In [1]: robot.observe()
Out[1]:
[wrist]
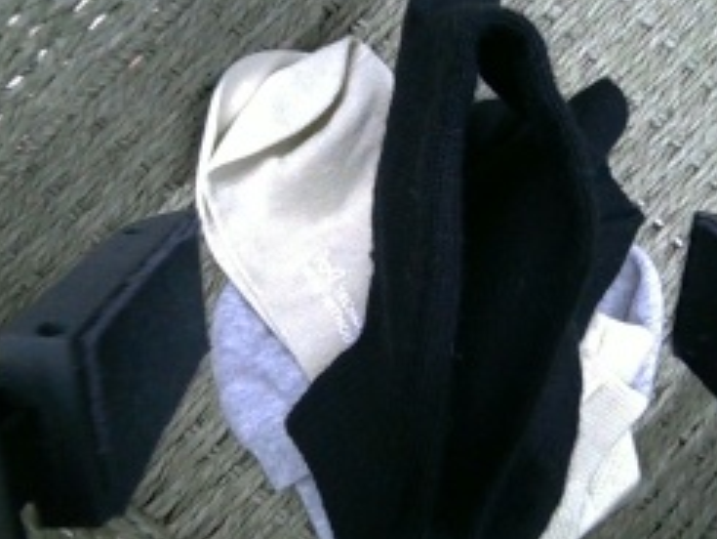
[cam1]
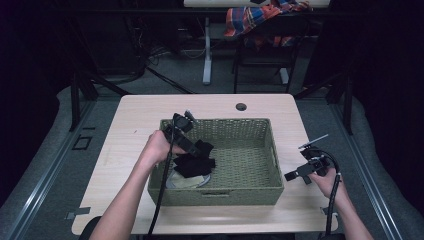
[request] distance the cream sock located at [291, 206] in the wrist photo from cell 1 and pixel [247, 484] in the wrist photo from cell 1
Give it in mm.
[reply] Best guess: 90 millimeters.
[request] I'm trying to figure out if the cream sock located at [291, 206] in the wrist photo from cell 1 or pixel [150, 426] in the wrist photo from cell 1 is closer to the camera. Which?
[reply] Pixel [150, 426] in the wrist photo from cell 1 is closer.
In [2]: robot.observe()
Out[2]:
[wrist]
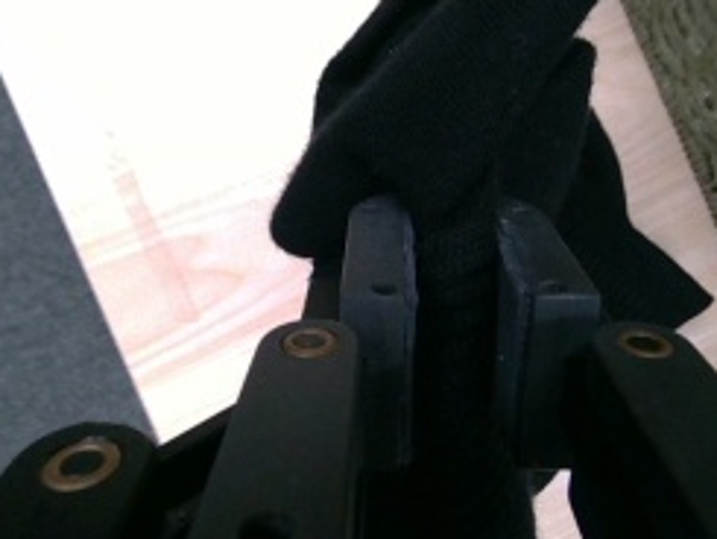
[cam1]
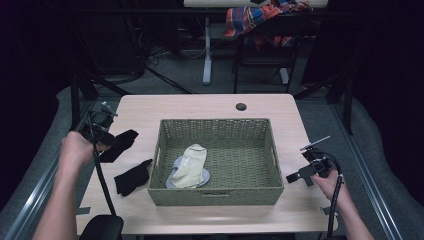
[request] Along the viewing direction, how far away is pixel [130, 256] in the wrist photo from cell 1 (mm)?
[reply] It's about 88 millimeters away.
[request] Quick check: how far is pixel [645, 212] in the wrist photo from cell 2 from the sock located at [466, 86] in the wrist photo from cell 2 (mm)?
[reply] Estimated: 188 millimeters.
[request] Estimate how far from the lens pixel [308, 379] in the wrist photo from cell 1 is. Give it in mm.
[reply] 181 millimeters.
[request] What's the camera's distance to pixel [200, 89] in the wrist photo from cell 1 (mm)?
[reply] Around 208 millimeters.
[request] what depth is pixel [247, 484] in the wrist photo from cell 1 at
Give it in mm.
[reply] Roughly 207 millimeters from the viewpoint.
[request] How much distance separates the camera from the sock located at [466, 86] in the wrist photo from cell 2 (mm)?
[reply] About 90 millimeters.
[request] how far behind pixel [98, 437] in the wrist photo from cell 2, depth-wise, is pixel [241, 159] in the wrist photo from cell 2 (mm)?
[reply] The gap is 200 millimeters.
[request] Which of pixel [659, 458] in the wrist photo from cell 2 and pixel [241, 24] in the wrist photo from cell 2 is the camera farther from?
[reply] pixel [241, 24] in the wrist photo from cell 2
